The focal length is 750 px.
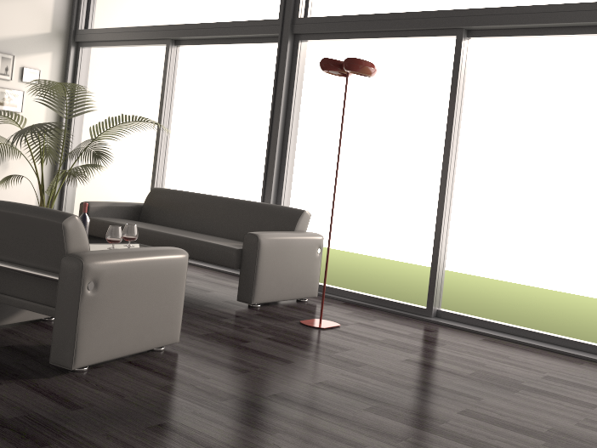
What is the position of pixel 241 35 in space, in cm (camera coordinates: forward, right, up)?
(695, -54, 177)

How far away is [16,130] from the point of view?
815 cm

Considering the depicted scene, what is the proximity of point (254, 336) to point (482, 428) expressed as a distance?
5.27 feet

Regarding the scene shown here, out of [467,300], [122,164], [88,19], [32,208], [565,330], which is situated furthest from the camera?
[122,164]

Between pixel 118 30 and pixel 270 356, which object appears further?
pixel 118 30

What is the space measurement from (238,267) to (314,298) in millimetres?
946

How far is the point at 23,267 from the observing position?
354 cm

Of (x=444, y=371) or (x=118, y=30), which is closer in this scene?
(x=444, y=371)

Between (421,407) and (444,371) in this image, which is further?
(444,371)

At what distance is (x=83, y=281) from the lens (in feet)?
10.9

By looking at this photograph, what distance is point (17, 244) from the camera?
355 cm

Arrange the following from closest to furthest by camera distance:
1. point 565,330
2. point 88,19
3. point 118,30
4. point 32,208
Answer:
point 32,208 < point 565,330 < point 118,30 < point 88,19

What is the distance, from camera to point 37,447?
255 centimetres

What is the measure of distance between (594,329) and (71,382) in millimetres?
4555

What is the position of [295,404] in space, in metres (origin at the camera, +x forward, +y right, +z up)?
(3.39, -0.02, -0.79)

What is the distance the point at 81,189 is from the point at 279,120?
3.43 m

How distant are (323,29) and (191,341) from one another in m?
3.25

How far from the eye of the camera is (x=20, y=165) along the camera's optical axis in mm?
8252

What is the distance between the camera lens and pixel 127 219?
6.79 meters

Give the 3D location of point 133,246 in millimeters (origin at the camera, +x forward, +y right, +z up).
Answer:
(5342, -1181, -159)

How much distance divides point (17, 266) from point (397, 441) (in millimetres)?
1910

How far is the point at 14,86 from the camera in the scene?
316 inches

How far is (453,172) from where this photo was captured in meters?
5.86
